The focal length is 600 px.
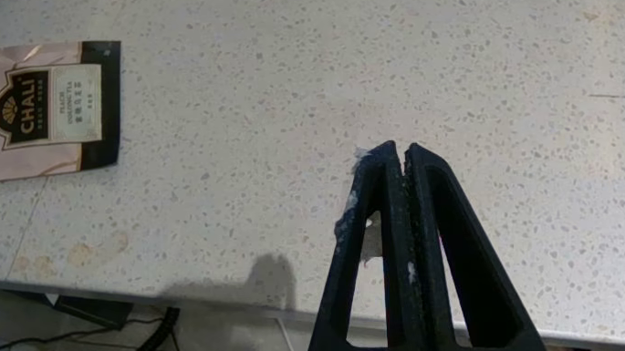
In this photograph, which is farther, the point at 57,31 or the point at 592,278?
the point at 57,31

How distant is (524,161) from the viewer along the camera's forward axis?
1.155ft

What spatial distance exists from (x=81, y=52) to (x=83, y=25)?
2.5cm

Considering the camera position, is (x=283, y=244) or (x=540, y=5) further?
(x=540, y=5)

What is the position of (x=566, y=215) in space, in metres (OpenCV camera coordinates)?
(0.148, 0.023, 0.338)

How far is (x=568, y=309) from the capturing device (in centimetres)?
31.9

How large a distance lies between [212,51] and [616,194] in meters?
0.265

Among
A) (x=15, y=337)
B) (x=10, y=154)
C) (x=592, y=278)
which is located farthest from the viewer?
(x=15, y=337)

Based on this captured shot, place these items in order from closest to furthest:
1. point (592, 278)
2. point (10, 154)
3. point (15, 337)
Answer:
point (592, 278) < point (10, 154) < point (15, 337)

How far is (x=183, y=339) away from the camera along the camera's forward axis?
118.1cm

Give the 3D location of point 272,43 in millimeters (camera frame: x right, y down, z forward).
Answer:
(-26, -86, 390)

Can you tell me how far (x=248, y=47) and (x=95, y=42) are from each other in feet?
0.320

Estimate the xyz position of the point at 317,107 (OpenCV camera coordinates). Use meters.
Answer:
(0.003, -0.043, 0.371)

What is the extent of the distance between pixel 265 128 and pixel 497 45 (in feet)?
0.527

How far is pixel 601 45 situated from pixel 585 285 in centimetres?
16.2

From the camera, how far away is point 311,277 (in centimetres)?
33.4

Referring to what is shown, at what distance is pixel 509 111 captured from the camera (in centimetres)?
36.4

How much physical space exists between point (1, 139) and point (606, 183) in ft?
1.194

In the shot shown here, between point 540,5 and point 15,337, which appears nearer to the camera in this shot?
point 540,5

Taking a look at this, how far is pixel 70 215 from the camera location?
1.164 feet

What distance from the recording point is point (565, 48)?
14.95 inches

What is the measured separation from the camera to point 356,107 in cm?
37.0

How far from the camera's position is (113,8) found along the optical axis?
405 millimetres
